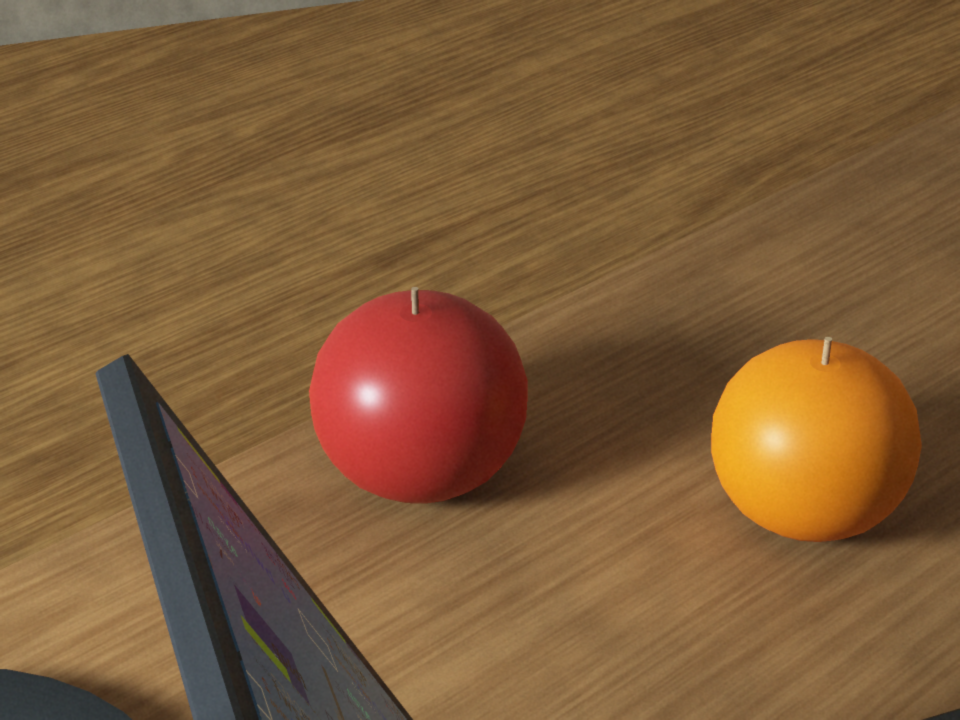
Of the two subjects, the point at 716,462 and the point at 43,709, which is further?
the point at 716,462

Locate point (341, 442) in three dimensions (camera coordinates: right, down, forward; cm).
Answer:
(-4.9, 2.9, 58.9)

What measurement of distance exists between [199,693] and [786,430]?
1.081 ft

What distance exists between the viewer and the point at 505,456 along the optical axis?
60.4 cm

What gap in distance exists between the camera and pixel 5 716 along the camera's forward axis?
0.522 m

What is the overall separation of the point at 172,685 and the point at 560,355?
0.230 m

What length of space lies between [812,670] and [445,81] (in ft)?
7.529

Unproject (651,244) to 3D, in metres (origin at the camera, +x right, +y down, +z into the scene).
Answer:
(0.241, -0.162, 2.341)

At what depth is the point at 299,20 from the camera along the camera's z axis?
297.5 cm

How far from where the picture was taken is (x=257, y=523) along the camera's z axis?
382 millimetres

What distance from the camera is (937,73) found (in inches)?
109.17

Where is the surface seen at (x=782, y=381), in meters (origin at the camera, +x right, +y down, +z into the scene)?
(0.104, 0.007, 0.573)

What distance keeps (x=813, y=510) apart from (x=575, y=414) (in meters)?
0.127

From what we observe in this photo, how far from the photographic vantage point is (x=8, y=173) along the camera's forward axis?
2.528 m

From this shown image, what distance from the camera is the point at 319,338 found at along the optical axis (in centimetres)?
216.1

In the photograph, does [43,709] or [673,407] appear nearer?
[43,709]

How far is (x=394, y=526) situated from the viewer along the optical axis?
0.612m

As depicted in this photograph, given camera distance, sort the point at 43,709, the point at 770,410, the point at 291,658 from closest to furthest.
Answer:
the point at 291,658 < the point at 43,709 < the point at 770,410

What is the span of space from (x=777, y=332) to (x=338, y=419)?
8.60 inches

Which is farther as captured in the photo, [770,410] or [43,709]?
[770,410]

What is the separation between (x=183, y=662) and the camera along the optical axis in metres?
0.278

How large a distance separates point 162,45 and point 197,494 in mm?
2674

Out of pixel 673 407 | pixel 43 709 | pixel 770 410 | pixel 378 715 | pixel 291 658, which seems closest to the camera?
pixel 291 658
